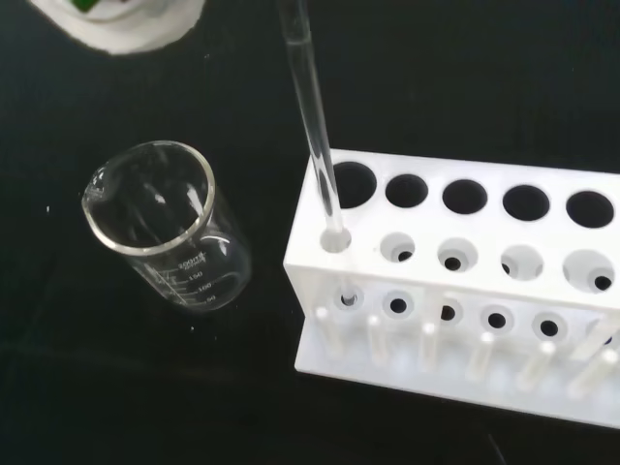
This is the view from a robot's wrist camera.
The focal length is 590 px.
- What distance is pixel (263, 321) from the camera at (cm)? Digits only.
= 36.9
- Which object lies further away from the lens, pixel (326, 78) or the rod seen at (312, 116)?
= pixel (326, 78)
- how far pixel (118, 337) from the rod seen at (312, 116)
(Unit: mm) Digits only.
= 232
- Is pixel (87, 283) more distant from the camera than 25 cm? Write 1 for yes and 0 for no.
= 1
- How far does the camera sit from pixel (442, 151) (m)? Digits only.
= 0.408
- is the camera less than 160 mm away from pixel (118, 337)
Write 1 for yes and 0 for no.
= 0
